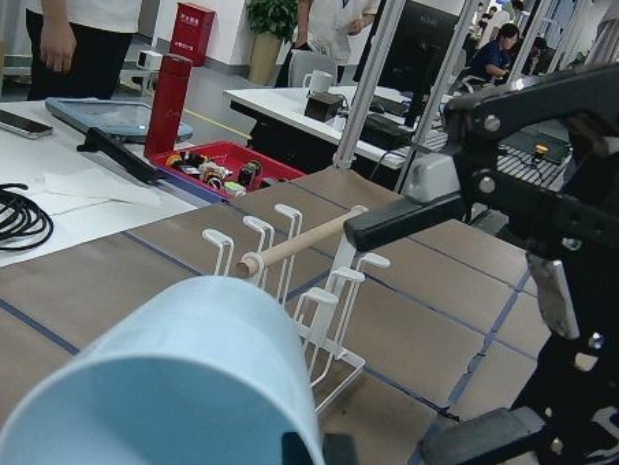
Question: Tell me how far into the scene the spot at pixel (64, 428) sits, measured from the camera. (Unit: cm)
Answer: 16.4 cm

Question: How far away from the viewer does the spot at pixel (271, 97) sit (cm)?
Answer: 229.5 cm

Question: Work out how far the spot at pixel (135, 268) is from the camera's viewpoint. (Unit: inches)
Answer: 30.5 in

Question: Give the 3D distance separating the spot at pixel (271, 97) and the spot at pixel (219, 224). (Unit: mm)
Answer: 1406 mm

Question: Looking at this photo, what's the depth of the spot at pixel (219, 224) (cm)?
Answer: 97.2 cm

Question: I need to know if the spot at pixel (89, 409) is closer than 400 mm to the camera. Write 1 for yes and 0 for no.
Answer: 1

